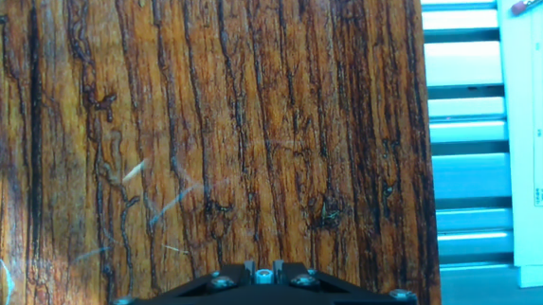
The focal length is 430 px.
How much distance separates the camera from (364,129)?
29.9cm

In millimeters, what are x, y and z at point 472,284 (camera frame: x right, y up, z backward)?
(142, -93, -304)

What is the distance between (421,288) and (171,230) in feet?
0.584

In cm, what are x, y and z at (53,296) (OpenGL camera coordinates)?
(-14.7, -9.8, -29.1)

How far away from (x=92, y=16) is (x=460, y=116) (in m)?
0.263

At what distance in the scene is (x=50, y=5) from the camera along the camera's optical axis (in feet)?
0.953

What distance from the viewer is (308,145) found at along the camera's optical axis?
0.976ft

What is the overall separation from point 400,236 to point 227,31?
0.610 feet

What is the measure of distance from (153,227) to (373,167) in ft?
0.517

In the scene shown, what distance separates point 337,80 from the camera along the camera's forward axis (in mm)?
298

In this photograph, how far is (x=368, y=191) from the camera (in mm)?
299

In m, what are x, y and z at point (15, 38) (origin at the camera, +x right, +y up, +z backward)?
(-0.172, 0.077, -0.290)

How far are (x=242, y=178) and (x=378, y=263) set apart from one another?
112mm

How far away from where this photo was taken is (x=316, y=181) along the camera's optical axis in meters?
0.298

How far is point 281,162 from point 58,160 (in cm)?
15.1

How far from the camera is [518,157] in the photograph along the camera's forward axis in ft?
0.993

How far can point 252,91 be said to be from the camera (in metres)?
0.296

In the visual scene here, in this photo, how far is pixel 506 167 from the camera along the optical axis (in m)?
0.304
